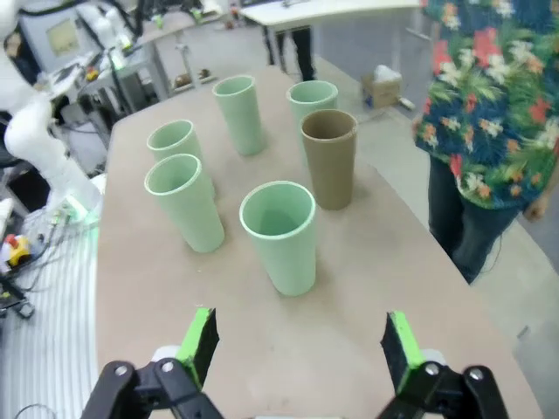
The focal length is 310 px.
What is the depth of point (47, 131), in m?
0.687
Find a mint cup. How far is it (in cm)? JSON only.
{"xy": [276, 213], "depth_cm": 41.9}
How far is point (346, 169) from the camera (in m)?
0.485
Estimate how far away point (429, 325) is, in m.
0.390
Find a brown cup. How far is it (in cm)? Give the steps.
Position in the image: (330, 128)
Edges: (329, 110), (329, 209)
Size in the image = 209 - 110 = 99 px
True size: about 17.1 cm
Distance = focal length * true size / size in the image = 310 * 17.1 / 99 = 53.5 cm
